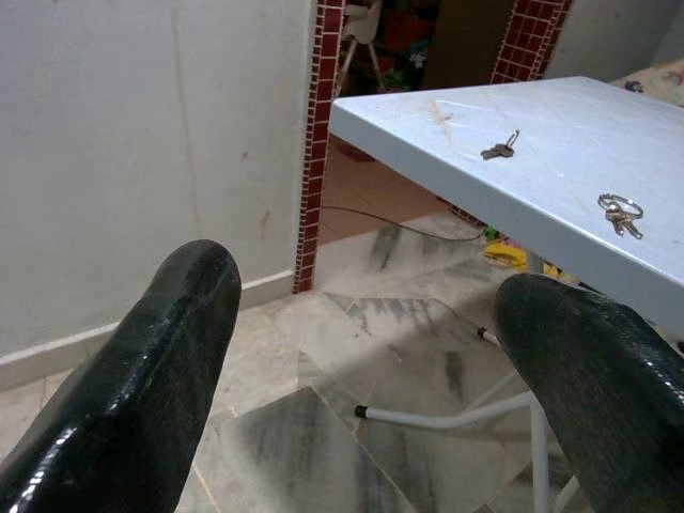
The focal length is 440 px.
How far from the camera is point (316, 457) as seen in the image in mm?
902

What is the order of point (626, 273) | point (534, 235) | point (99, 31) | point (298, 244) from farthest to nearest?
point (298, 244) → point (99, 31) → point (534, 235) → point (626, 273)

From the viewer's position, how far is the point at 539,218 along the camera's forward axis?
0.39 m

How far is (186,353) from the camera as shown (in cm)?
7.1

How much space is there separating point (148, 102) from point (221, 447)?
0.71m

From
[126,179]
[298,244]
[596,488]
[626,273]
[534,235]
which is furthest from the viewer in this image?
[298,244]

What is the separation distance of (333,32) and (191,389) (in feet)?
3.28

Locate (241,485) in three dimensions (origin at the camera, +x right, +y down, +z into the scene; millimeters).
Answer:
(-200, 454, 843)

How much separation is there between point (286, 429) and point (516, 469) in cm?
50.7

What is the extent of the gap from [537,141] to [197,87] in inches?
26.22

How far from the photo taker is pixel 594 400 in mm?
71

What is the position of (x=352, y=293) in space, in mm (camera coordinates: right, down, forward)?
(27, 122, 1345)

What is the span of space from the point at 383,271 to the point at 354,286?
0.14 meters

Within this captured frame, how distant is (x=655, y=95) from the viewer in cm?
130.9

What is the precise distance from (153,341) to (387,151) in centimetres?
47.8

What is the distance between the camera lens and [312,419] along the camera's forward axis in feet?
3.18

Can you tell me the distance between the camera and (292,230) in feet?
3.93

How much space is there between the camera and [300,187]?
1.13 m

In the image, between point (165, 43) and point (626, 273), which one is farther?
point (165, 43)

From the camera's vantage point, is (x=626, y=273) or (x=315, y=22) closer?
(x=626, y=273)

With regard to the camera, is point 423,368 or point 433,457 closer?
point 433,457

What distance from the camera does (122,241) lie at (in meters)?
0.93

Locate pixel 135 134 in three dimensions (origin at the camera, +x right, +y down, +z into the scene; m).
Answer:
(-0.409, -0.236, 0.849)
